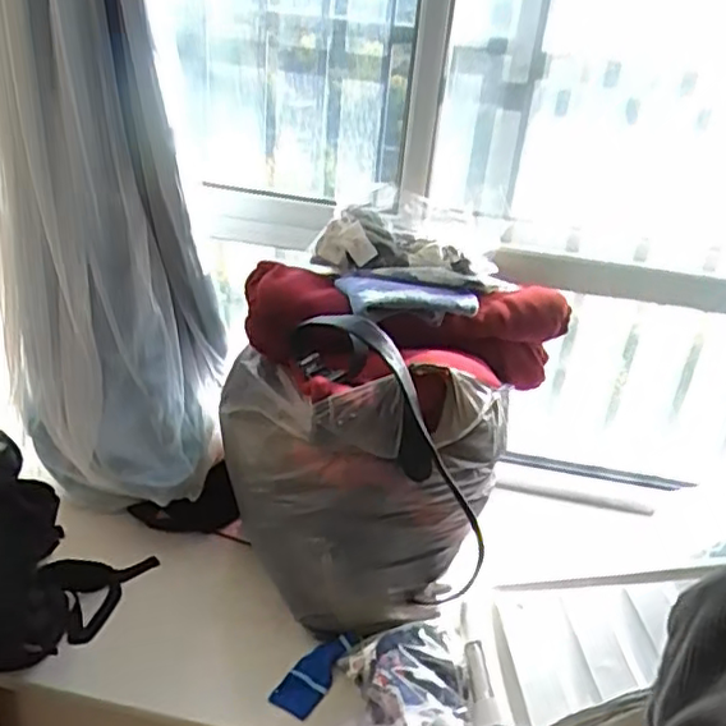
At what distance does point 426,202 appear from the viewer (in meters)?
1.35

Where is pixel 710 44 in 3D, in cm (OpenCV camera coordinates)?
(55.5, -51.0, 121.3)

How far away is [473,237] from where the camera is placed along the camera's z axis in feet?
4.51

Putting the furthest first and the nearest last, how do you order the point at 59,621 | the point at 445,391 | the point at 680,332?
the point at 680,332 > the point at 59,621 > the point at 445,391

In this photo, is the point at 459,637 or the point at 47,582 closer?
the point at 459,637

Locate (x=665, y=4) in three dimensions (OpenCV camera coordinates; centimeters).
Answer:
(48.7, -57.8, 122.2)

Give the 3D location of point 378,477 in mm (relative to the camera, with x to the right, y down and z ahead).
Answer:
(24, 171, 1132)

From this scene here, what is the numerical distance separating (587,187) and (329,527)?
0.75 metres

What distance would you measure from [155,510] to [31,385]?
1.266ft

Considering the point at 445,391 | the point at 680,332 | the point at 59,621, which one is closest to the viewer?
the point at 445,391

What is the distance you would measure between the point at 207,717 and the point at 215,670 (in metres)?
0.10

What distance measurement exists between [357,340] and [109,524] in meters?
0.75

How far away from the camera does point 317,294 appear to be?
124.8 cm

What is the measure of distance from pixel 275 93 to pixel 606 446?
1060 mm

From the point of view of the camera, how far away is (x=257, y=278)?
1271 millimetres

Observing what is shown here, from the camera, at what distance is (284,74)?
1.40 metres

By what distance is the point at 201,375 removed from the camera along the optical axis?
4.865 ft

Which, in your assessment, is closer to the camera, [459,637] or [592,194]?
[459,637]

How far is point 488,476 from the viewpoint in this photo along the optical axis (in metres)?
1.24

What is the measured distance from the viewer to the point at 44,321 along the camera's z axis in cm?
158.1

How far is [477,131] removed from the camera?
144.2cm

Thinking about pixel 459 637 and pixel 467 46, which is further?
pixel 467 46

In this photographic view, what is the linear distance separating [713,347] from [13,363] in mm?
1417
